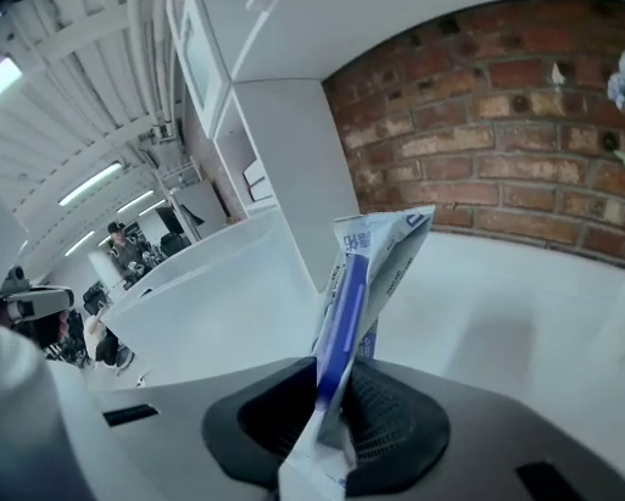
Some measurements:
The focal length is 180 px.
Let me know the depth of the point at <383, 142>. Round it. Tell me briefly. About 0.43 m from the camera.
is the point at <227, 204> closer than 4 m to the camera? yep
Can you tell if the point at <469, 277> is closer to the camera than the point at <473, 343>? nope
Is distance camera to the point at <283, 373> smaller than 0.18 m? yep
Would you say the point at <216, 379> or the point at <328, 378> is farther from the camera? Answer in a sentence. The point at <328, 378> is deeper.
